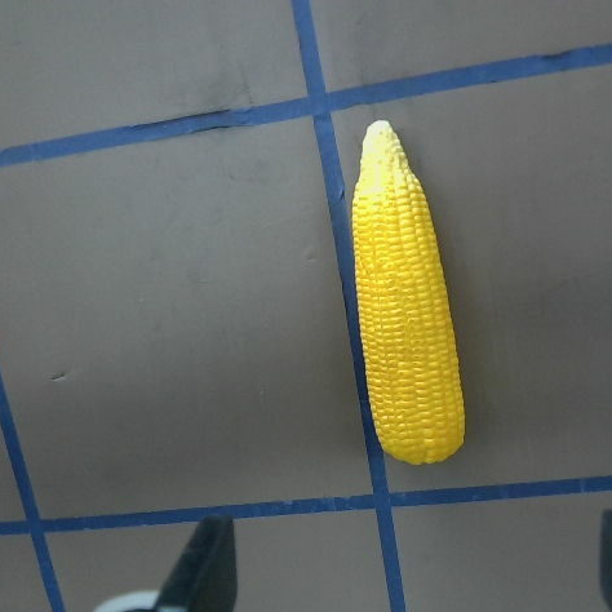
Check whether the corn seen at [412, 377] lies right of the TCP. True or false?
True.

Looking through the gripper camera, what's the vertical distance between the gripper's aim line and the corn seen at [412, 377]? Reply in plain English.
The gripper's vertical error to the corn seen at [412, 377], expressed in its own frame, is 8mm up.

how far is the corn seen at [412, 377] in front of gripper along the direction its pointing
Reply in plain English.
Looking down the gripper's axis, the fingertips are behind the corn seen at [412, 377] by 151mm.

